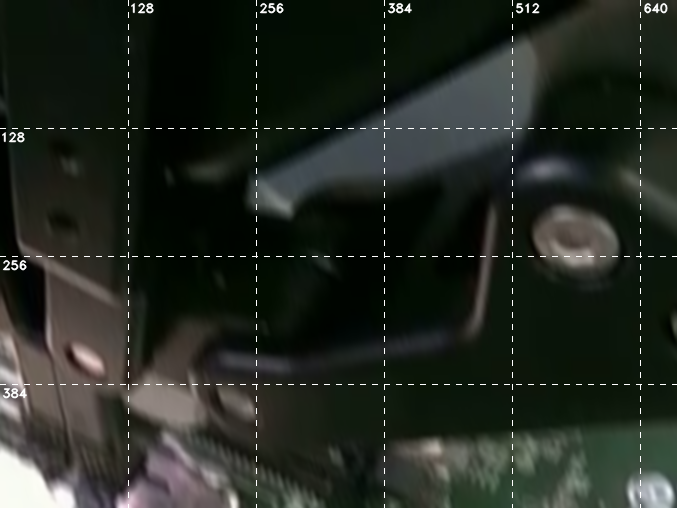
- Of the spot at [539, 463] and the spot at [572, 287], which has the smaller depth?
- The spot at [572, 287].
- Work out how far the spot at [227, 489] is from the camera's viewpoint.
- 16.8 centimetres.
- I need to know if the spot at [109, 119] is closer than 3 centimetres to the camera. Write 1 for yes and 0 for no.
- 0
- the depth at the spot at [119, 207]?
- 8.5 centimetres.
